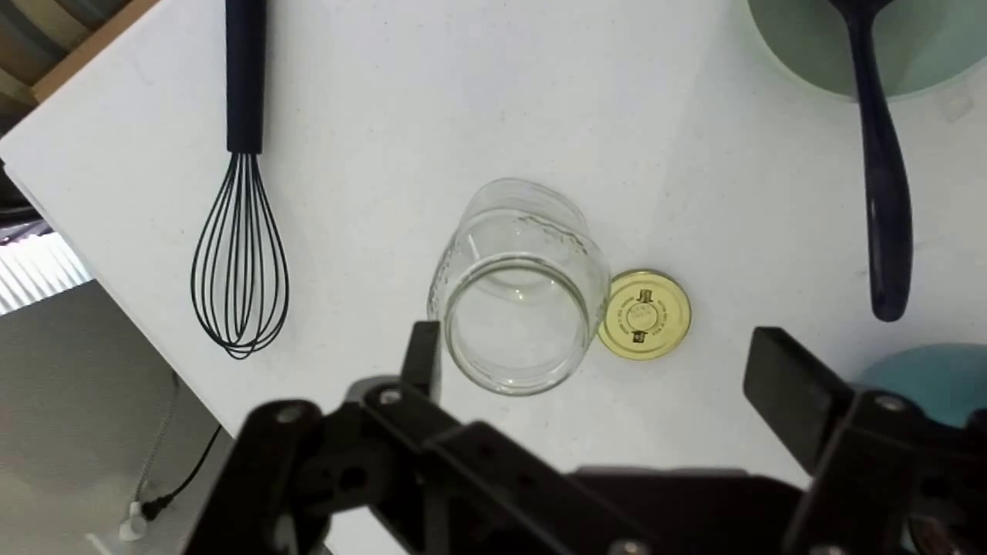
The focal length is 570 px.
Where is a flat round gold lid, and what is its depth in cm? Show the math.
Location: (646, 314)
Edge pixels: (635, 360), (659, 272)
Apparent size = sqrt((659 - 635)^2 + (360 - 272)^2) = 91 px
Real size: about 6.6 cm
Depth = focal length * real size / apparent size = 570 * 6.6 / 91 = 41.3 cm
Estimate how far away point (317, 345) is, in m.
0.43
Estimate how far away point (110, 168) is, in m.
0.40
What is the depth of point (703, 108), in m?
0.36
